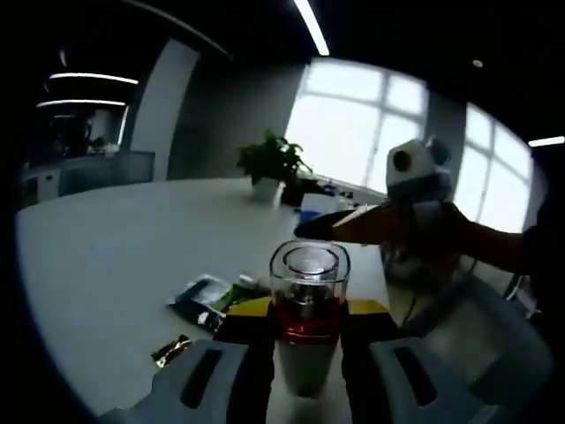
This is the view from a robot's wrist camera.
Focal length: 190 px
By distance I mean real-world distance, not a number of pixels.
How far apart, point to point, are point [388, 203] and point [247, 237]? Use a full sentence.
In the real scene, point [388, 203] and point [247, 237] are separated by 0.398 metres, point to point.
How far apart, point to point, are the dark-green sachet at [203, 296] and the gold packet at [169, 351]? Use a full sentence.
In the real scene, the dark-green sachet at [203, 296] and the gold packet at [169, 351] are separated by 0.116 metres, point to point.
How far apart, point to point, are the bottle at [307, 353] and the plant at [269, 163]? Use a full sentence.
In the real scene, the bottle at [307, 353] and the plant at [269, 163] are separated by 0.876 metres, point to point.
How far apart, point to point, are point [372, 247] and point [290, 239]? Use a full sentence.
In the real scene, point [372, 247] and point [290, 239] are separated by 0.318 metres, point to point.
How far apart, point to point, are point [364, 74] and point [170, 115]? Use a full sentence.
In the real scene, point [364, 74] and point [170, 115] are separated by 2.623 metres, point to point.
As seen in the photo, which lies farther from the camera: the gold packet at [169, 351] or the bottle at [307, 353]? Use a full sentence.
Of the gold packet at [169, 351] and the bottle at [307, 353], the one farther from the camera is the gold packet.
From the camera, how far is point [290, 239]? Use a full sentence.
The camera depth at point [290, 239] is 0.566 metres.
What's the range from the camera to the plant at [269, 163]? Use a full sentence.
Looking through the camera, the plant at [269, 163] is about 0.877 metres away.
